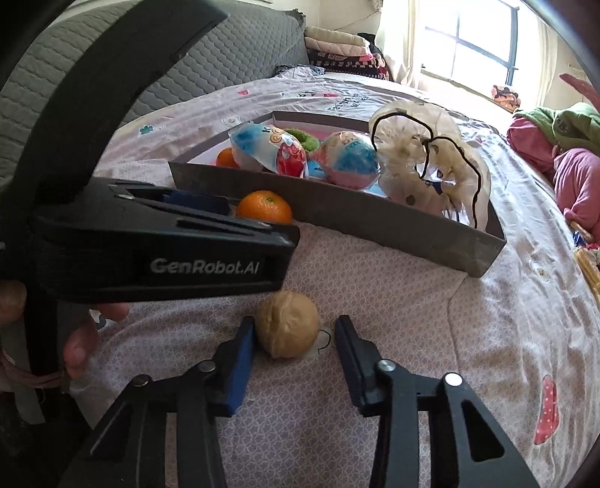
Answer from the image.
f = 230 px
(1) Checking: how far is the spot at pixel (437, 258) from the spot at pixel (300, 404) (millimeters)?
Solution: 133
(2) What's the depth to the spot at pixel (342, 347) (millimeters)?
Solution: 99
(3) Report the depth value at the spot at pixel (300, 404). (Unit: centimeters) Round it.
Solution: 10
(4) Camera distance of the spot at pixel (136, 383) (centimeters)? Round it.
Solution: 6
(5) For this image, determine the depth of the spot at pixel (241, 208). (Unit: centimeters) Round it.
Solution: 15
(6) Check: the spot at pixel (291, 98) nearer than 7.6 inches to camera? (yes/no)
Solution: No.
